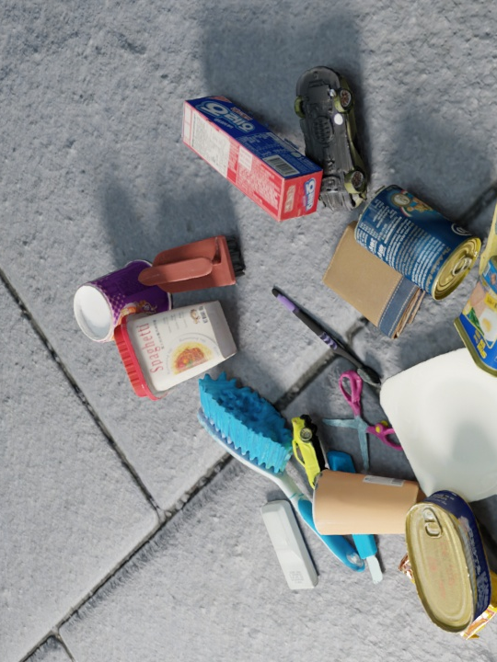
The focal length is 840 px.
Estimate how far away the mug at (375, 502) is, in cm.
99.7
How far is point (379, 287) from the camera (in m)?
0.927
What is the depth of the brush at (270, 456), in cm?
110.4
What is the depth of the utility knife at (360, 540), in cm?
106.5
